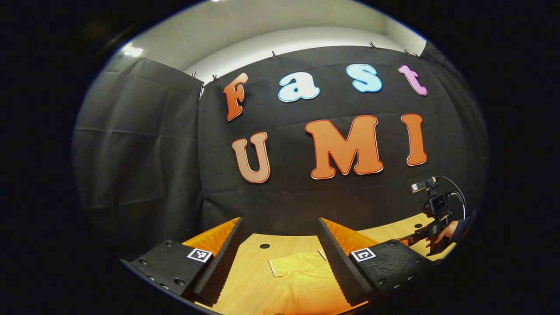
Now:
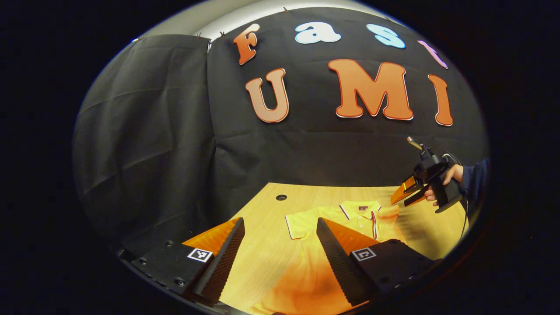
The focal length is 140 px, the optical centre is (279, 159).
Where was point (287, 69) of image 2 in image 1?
[268, 133]
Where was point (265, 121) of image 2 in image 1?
[249, 181]
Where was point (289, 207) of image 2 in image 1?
[272, 254]
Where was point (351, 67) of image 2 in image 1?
[326, 128]
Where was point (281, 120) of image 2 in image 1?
[264, 181]
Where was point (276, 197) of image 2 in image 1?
[260, 246]
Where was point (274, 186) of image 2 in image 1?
[258, 237]
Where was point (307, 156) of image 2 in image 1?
[286, 212]
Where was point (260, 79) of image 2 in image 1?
[244, 140]
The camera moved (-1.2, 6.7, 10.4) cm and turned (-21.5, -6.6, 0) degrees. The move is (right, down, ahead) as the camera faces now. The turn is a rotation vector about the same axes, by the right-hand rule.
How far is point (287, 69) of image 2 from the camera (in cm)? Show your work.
Match in image 1: (268, 133)
Lens distortion: too large to triangulate
Depth ≈ 57.7 cm
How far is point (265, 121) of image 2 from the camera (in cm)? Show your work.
Match in image 1: (249, 181)
Lens distortion: too large to triangulate
Depth ≈ 74.0 cm
